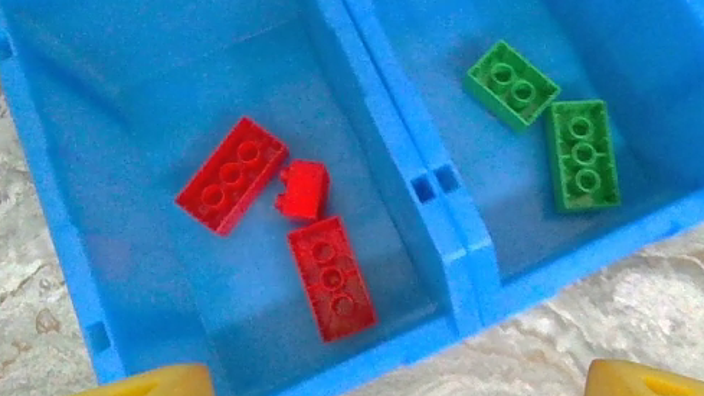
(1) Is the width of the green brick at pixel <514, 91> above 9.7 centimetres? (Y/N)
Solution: N
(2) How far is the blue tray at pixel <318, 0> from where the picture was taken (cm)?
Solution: It's about 25.3 centimetres away.
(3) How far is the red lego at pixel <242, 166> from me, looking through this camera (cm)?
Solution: Its depth is about 32.6 centimetres.
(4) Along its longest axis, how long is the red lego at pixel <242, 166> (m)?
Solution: My estimate is 0.064 metres.
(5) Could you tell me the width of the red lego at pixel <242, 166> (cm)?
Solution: About 3.5 centimetres across.
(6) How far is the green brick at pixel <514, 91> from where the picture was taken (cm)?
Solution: The camera is 34.5 centimetres from the green brick at pixel <514, 91>.
